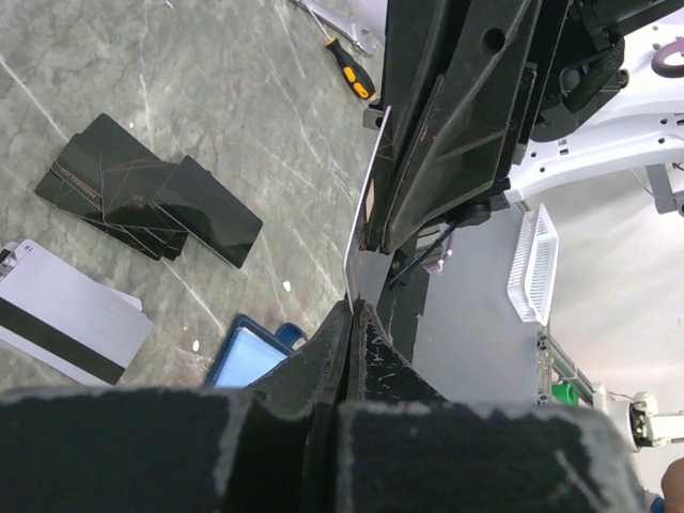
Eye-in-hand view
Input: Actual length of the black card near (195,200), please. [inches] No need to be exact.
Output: 3 inches
